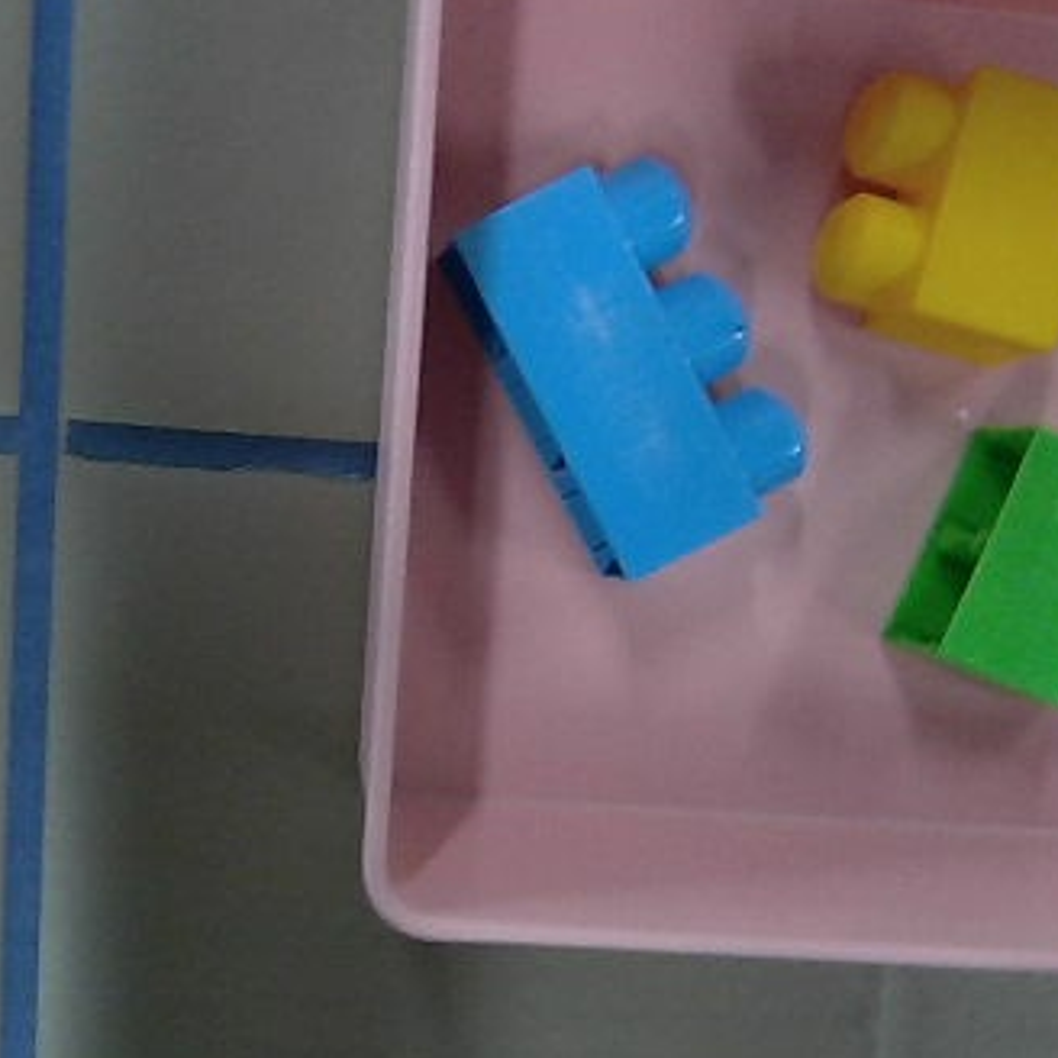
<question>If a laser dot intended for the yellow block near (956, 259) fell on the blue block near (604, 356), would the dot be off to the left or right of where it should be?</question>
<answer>left</answer>
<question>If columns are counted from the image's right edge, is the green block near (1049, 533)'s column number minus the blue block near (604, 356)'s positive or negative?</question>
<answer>negative</answer>
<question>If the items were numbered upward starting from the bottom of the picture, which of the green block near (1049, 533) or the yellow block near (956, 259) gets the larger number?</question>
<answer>the yellow block</answer>
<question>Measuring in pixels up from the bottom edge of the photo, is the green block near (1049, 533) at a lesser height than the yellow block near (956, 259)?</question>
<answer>yes</answer>
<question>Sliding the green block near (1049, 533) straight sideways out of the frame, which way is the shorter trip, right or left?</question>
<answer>right</answer>
